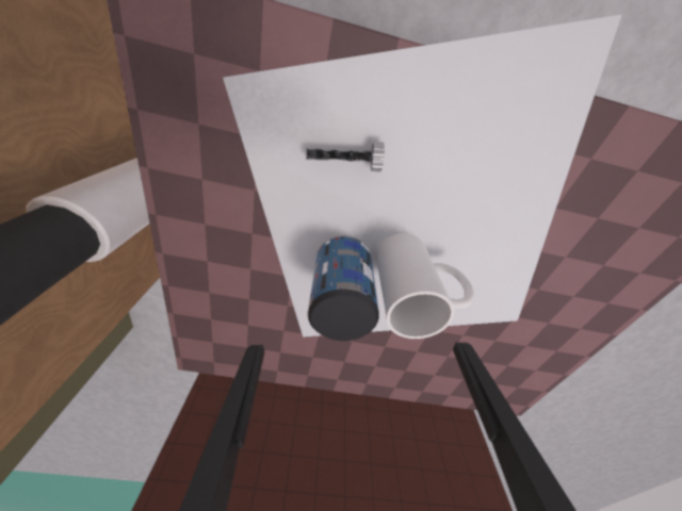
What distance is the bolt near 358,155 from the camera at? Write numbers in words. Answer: Twenty-seven centimetres.
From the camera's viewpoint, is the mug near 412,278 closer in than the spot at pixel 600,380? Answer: Yep.
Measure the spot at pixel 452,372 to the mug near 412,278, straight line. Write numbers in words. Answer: Thirty-four centimetres.
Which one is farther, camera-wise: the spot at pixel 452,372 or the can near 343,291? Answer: The spot at pixel 452,372.
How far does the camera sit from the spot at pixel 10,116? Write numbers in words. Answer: Thirty-one centimetres.
